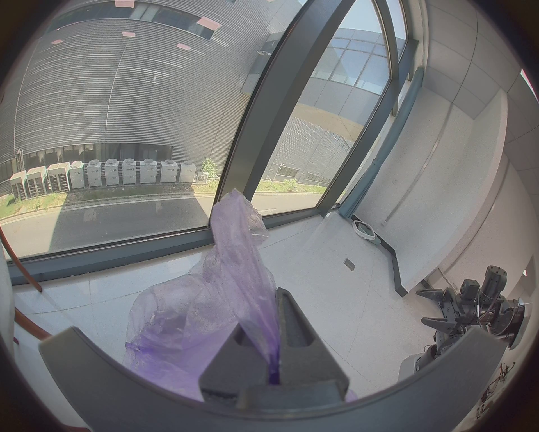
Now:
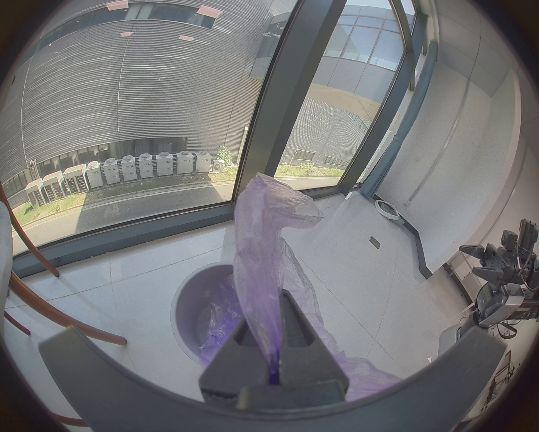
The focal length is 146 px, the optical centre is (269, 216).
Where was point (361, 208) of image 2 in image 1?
[338, 229]
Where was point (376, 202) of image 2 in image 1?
[354, 222]
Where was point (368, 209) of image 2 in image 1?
[345, 230]
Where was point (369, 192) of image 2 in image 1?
[348, 213]
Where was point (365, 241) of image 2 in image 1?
[339, 263]
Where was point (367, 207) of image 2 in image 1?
[344, 228]
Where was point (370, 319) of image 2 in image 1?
[341, 341]
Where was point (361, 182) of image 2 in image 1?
[340, 202]
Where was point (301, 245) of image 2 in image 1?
[274, 271]
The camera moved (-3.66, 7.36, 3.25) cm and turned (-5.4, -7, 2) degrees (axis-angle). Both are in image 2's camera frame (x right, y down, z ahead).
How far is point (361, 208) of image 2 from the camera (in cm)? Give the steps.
In image 1: (338, 229)
Lens distortion: too large to triangulate
Depth by eye ≈ 161.6 cm
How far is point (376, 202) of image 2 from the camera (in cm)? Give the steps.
In image 1: (354, 222)
Lens distortion: too large to triangulate
Depth by eye ≈ 197.7 cm
